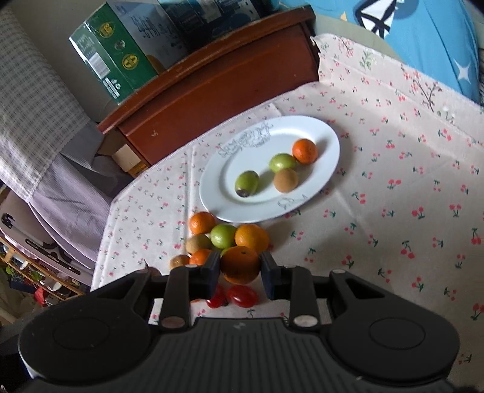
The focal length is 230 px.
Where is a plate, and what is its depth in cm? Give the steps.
Pixel: (318, 129)
Edge pixels: (201, 203), (337, 135)
Size in pixels = √((337 - 201)² + (203 - 135)²) = 152 px
True size ≈ 20.1 cm
Depth = focal length × true size / size in pixels = 230 × 20.1 / 152 = 30.4 cm
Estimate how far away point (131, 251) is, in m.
0.34
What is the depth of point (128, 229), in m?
0.39
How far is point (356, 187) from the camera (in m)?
0.22
